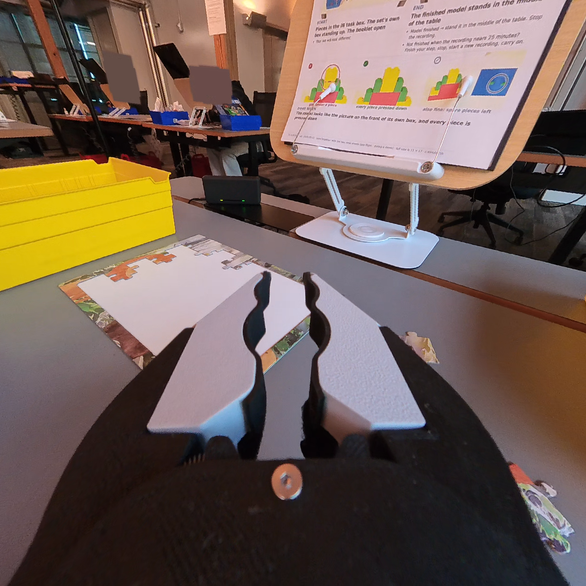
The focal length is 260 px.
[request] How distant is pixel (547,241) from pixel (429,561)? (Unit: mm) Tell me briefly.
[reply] Roughly 3093 millimeters.
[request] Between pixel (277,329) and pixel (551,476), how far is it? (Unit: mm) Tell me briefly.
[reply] Approximately 230 millimeters.
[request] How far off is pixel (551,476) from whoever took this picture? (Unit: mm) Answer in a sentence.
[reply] The depth is 173 millimeters.
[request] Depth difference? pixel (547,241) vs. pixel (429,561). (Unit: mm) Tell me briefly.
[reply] Something like 2205 millimeters.
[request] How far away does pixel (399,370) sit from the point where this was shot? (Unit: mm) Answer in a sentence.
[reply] Its depth is about 77 millimeters.
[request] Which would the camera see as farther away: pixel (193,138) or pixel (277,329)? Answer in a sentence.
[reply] That's pixel (193,138).
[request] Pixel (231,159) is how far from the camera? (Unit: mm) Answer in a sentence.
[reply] It's about 2757 millimeters away.
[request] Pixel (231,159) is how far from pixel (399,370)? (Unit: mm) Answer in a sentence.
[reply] That's roughly 3093 millimeters.
